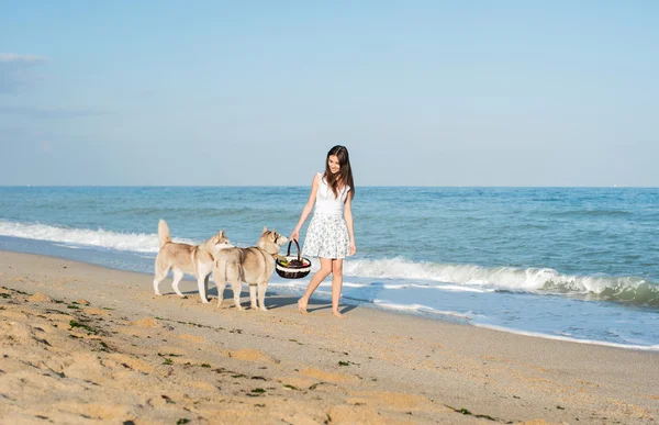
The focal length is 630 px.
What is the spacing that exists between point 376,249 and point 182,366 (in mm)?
13233

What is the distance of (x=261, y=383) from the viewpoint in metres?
4.38

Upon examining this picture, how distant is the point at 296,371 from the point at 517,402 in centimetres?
168

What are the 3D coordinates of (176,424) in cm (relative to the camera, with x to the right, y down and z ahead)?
(-82, 114, 338)

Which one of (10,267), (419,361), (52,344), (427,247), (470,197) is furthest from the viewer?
(470,197)

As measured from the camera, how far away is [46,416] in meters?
3.28

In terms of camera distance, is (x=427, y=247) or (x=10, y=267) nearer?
(x=10, y=267)

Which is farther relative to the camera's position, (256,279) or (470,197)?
(470,197)

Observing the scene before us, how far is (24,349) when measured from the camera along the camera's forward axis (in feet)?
14.5

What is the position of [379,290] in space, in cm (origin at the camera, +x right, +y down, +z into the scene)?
(91, 143, 1155)

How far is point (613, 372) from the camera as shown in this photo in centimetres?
621

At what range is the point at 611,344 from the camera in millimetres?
7570

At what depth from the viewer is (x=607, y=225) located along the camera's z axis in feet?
74.8

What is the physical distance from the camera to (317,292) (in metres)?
11.1

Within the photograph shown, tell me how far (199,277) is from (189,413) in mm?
5656

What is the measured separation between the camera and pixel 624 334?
8.20m

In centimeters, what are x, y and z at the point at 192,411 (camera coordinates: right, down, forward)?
(-78, 114, 361)

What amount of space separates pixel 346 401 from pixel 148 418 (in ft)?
4.10

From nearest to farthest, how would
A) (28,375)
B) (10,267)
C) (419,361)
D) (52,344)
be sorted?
(28,375) → (52,344) → (419,361) → (10,267)

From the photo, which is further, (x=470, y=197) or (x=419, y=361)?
(x=470, y=197)

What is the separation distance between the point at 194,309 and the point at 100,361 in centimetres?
405

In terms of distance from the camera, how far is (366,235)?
21641 mm

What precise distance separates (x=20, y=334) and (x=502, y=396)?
12.1 feet
